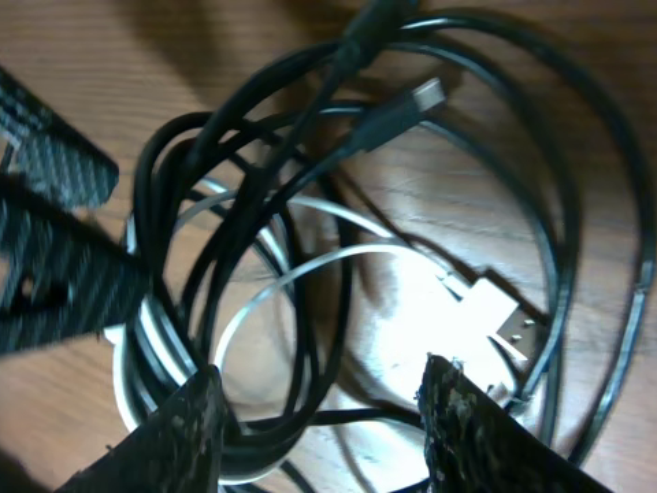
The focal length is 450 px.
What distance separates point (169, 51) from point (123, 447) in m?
0.158

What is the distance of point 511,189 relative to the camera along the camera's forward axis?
5.24 inches

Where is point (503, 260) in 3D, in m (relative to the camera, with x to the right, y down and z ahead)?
(0.054, 0.004, 0.140)

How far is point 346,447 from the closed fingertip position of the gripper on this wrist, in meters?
0.099

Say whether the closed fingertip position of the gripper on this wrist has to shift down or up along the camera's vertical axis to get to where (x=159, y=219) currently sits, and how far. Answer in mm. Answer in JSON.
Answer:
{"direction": "up", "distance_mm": 41}

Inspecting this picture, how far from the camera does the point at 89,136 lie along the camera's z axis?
7.96 inches

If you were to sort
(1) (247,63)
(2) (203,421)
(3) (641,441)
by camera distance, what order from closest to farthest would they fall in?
(2) (203,421) < (3) (641,441) < (1) (247,63)

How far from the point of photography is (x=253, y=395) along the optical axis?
0.643 feet

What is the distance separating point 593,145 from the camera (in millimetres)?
124

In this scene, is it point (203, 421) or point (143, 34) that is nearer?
point (203, 421)

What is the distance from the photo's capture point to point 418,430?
0.545 ft

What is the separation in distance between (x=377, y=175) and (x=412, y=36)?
0.044m

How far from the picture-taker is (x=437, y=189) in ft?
0.471

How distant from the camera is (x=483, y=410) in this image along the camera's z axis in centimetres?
7.4

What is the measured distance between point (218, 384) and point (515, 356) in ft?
0.318

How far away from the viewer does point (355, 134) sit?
139 mm

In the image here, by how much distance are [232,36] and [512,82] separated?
0.324 feet

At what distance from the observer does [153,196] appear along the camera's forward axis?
0.116 m

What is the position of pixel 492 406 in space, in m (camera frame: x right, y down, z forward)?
(0.027, 0.027, 0.075)

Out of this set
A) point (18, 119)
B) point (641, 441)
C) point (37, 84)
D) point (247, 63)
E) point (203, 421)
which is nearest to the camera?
point (203, 421)

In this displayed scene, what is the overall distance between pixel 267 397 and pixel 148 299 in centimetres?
9.8

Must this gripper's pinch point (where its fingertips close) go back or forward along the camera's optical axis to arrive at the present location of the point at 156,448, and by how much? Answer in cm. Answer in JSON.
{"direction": "back", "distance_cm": 3.2}

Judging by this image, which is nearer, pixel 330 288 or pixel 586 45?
pixel 586 45

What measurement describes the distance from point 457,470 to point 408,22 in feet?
0.397

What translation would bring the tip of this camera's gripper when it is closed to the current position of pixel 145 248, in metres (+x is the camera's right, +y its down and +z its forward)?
(-0.042, -0.034, 0.016)

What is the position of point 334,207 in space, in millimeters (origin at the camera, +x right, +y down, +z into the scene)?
(2, -13, 154)

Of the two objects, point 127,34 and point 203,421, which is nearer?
point 203,421
